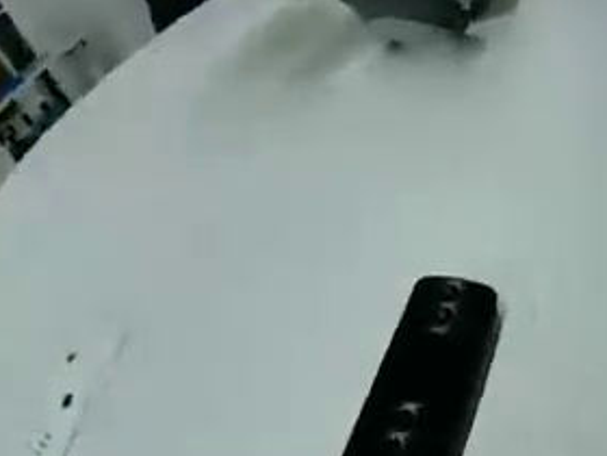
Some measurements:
### Please verify whether the lens is less than 530 mm from the surface at <50, 322>.
Yes

### Tell me if the surface at <48, 55> is beyond 4000 mm from the camera.
No

### How far does the surface at <324, 450> lie from the point of view of this shot? Answer in millimeters. Just the number.
174

### What's the depth to the surface at <124, 222>? Answer in millimeters. Just the number.
368

### How far do you reckon the surface at <250, 220> is from the surface at <434, 196>? Answer in millimeters. Just the number.
118

### Looking at this photo, is the surface at <250, 220> farther from the camera than the surface at <521, 374>?
Yes

### If I'm looking through this camera, how far away is the surface at <434, 196>? Answer in millimeters. Just the number.
253

### Please estimate how far the surface at <124, 222> lies from the surface at <48, 55>. Answer in millimeters. Just the number.
2537

